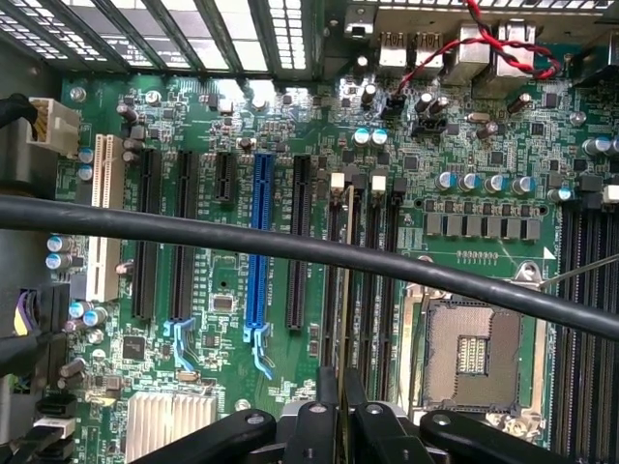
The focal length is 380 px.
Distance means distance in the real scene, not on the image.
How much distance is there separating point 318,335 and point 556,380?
13.0 cm

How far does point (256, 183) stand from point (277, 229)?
0.089 ft

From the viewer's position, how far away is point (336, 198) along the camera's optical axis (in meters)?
0.196

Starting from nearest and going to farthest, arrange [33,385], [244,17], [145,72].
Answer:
[244,17] → [33,385] → [145,72]

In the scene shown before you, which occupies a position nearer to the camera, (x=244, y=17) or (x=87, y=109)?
(x=244, y=17)

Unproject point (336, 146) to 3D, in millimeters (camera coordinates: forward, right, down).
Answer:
(206, 15, -49)

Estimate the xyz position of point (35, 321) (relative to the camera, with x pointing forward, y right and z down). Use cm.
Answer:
(17.2, -12.5, 3.9)

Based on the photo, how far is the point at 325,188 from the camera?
20.6 cm

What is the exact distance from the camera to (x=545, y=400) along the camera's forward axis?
20.2cm

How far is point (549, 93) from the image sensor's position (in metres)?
0.203

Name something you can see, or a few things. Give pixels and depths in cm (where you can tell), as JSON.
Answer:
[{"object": "ram", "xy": [341, 289], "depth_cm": 20.3}, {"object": "CPU socket", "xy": [471, 353], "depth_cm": 20.2}, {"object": "black cable", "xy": [192, 223]}]

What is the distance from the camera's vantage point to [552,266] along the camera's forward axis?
0.203m

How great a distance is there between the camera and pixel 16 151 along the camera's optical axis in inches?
7.60

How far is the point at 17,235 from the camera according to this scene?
191 mm

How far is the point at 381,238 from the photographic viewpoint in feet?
0.668

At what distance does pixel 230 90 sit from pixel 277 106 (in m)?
0.027

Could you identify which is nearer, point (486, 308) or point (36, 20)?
point (36, 20)

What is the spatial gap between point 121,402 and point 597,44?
1.011 feet
